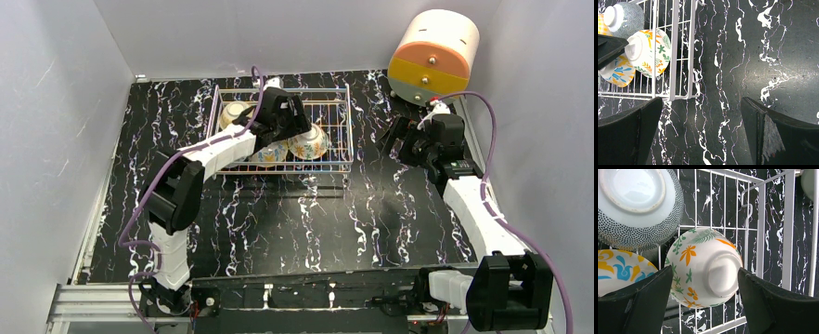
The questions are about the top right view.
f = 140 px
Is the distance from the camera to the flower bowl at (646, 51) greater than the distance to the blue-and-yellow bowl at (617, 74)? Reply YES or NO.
NO
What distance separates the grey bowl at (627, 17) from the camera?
327 millimeters
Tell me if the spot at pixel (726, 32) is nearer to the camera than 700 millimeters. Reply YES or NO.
YES
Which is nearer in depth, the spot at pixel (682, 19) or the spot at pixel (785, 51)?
The spot at pixel (785, 51)
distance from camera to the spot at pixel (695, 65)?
334 millimeters
